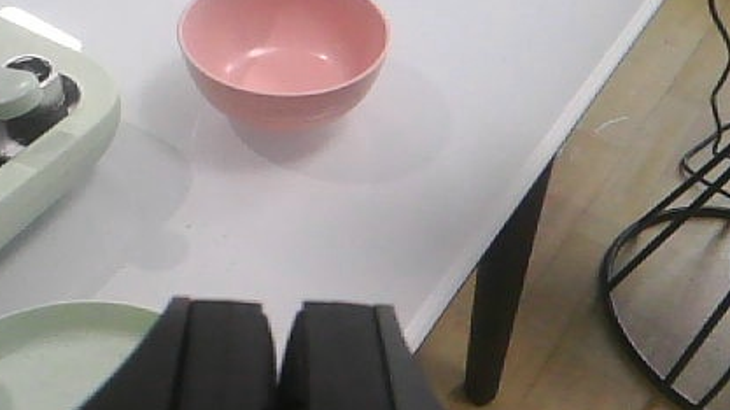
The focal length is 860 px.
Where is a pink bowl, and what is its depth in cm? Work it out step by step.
Position in the image: (284, 49)
Edge pixels: (182, 49), (386, 49)
Apparent size = 386 - 182 = 204 px
Physical size ~ 12.9 cm
Depth = focal length * physical size / apparent size = 860 * 12.9 / 204 = 54.4 cm
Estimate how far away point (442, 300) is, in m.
0.463
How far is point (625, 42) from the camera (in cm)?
63.8
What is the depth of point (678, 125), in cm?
176.1
